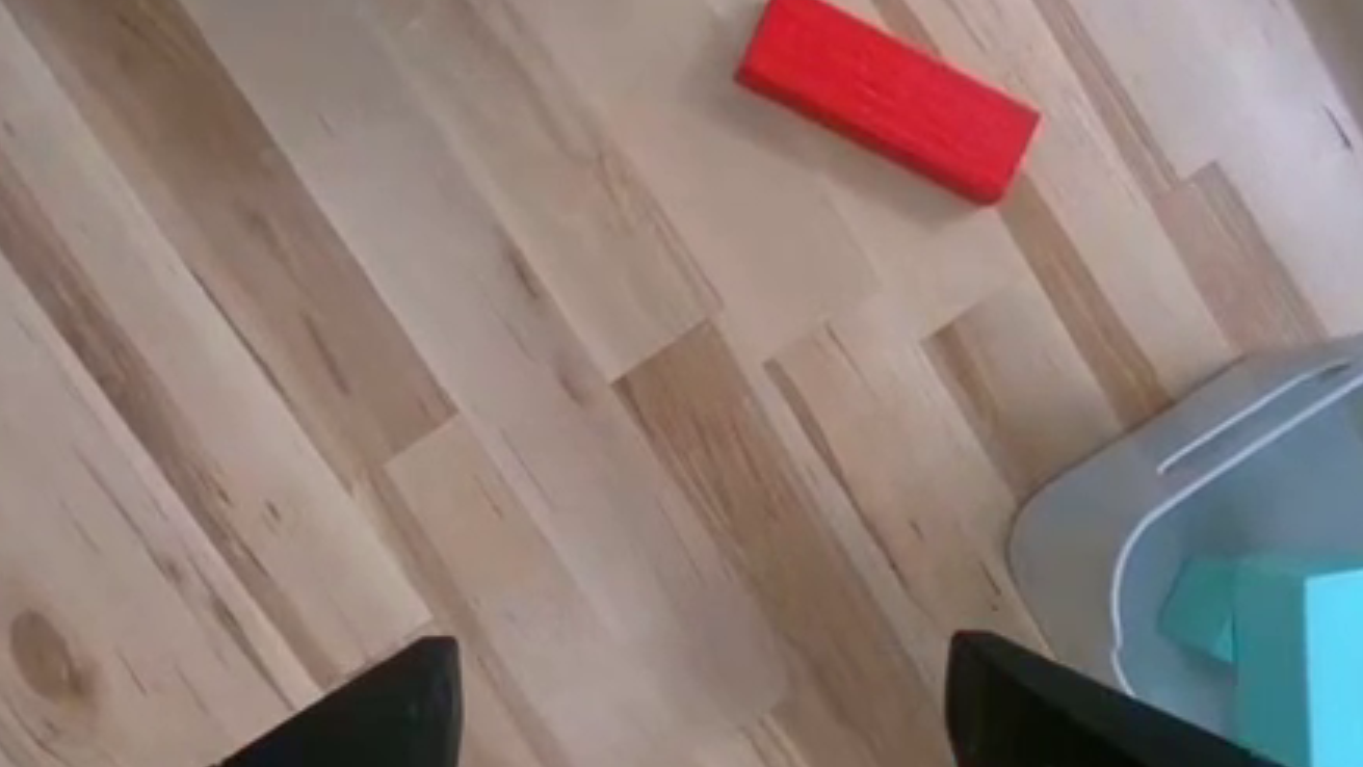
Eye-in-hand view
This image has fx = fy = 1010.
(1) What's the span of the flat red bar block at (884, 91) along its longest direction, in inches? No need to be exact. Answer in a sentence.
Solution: The actual length of the flat red bar block at (884, 91) is close to 4 in.
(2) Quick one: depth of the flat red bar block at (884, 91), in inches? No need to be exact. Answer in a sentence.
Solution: The depth of the flat red bar block at (884, 91) is 12 in.
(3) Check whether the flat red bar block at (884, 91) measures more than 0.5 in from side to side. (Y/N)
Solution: Y
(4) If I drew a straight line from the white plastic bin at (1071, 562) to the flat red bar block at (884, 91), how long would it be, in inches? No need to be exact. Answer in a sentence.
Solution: The estimated distance from the flat red bar block at (884, 91) to the white plastic bin at (1071, 562) is 6 in.
